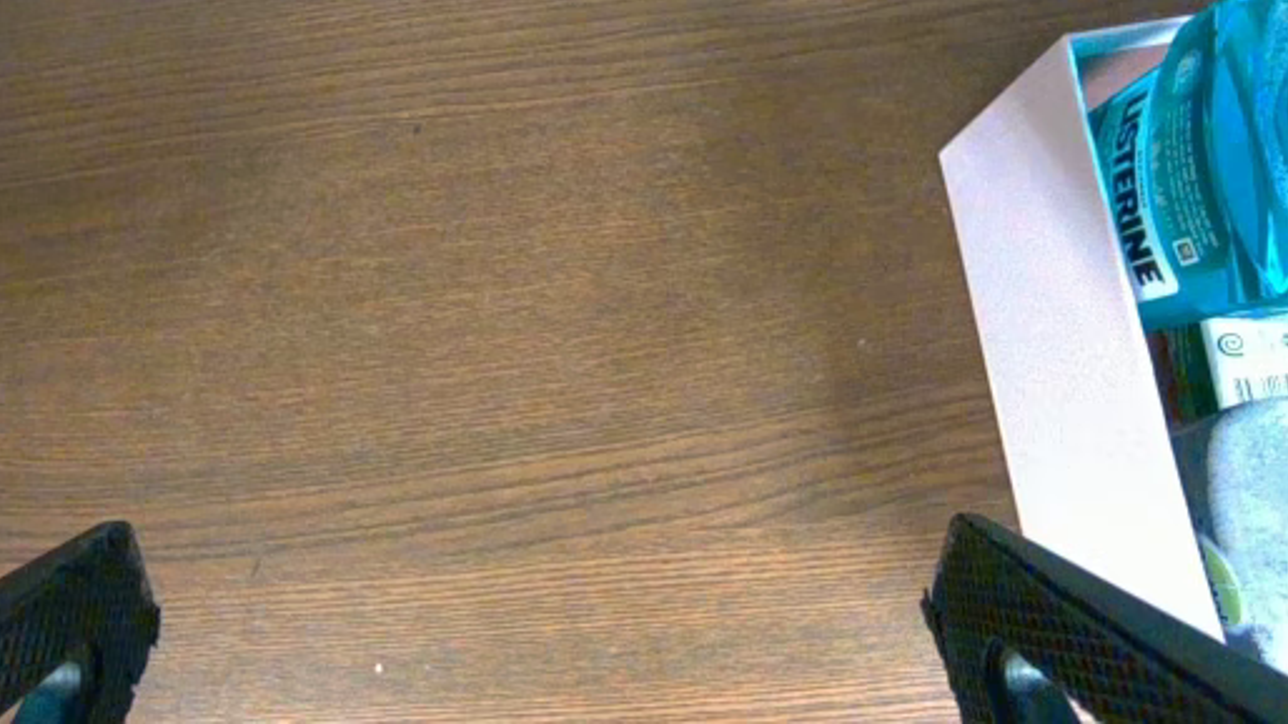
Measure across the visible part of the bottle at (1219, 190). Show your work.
Physical size ~ 7.4 cm
Endpoints: (1219, 1), (1219, 314)
Size in pixels = 314 - 1 = 313 px
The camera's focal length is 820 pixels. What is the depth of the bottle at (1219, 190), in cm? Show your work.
Depth = focal length * physical size / size in pixels = 820 * 7.4 / 313 = 19.4 cm
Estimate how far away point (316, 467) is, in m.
0.314
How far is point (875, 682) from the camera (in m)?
0.277
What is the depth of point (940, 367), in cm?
29.5
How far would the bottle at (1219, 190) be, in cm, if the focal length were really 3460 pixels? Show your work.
Depth = focal length * physical size / size in pixels = 3460 * 7.4 / 313 = 81.8 cm
